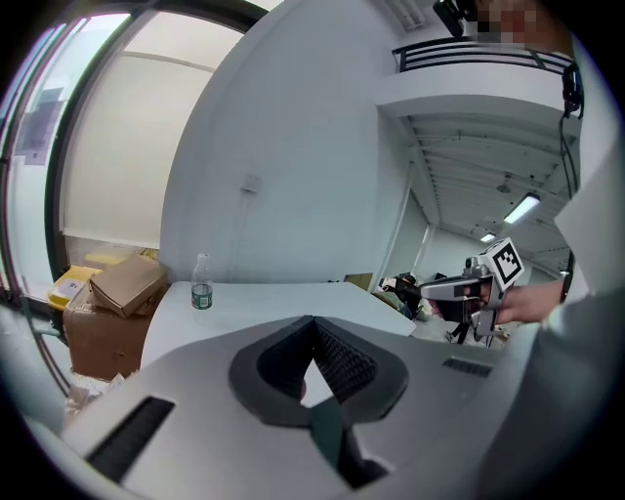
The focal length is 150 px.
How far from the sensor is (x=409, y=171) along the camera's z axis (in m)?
1.82

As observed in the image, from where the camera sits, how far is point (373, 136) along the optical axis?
108.8 cm

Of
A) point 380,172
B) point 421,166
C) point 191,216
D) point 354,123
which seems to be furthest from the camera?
point 421,166

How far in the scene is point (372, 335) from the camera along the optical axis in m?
0.07

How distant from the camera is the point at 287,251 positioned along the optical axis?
0.91 metres

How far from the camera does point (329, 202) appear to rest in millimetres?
1006

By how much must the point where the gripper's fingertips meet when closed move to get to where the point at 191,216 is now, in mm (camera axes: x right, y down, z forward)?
(-530, -191, 416)

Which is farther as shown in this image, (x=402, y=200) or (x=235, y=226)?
(x=402, y=200)

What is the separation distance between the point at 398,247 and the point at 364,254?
6.462 feet

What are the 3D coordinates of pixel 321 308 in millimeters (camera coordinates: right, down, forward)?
(44, 293, 686)

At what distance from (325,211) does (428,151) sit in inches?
86.90

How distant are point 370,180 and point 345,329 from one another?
1.44 meters

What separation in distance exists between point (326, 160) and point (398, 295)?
241.2cm

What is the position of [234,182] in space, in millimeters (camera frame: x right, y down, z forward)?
(-359, -305, 600)

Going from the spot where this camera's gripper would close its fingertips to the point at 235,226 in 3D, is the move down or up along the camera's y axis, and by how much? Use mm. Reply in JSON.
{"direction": "up", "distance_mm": 162}

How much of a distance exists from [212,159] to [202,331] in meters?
0.66

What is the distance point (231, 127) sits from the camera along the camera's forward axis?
0.50m

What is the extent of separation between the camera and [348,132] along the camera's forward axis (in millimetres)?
902

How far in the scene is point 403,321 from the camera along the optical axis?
70.9 cm

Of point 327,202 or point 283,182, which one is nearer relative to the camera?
point 283,182

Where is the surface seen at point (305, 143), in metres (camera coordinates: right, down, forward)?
(-0.044, -0.607, 0.743)

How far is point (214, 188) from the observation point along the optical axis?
21.82 inches

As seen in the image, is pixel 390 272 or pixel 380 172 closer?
pixel 380 172

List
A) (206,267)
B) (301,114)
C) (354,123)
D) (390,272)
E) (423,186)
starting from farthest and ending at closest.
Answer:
(390,272) > (423,186) > (354,123) > (301,114) > (206,267)

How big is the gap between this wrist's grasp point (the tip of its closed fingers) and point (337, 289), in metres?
0.88

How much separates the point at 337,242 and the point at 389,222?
1032 millimetres

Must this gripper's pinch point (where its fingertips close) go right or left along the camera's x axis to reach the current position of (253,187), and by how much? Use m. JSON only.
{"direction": "left", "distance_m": 0.296}
